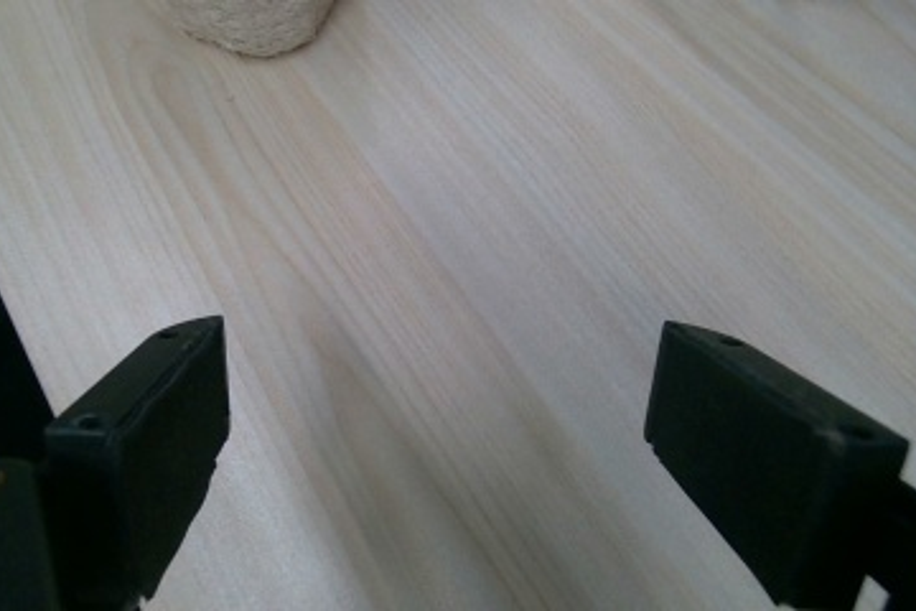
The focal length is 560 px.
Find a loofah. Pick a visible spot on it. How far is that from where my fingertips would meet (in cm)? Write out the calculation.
Where the fingertips would meet: at (427, 337), depth ~ 11.2 cm
Loofah: at (258, 29), depth ~ 16.9 cm
Ahead = object depth - fingertip depth = 16.9 - 11.2 = 5.7 cm
Right of the fingertips ~ -4.7 cm
Down from the fingertips ~ -9.1 cm
Straight-line distance = sqrt(ahead**2 + right**2 + down**2) = sqrt(5.7**2 + (-4.7)**2 + (-9.1)**2) = 11.7 cm
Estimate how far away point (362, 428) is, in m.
0.14
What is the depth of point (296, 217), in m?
0.15
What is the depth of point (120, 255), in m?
0.16
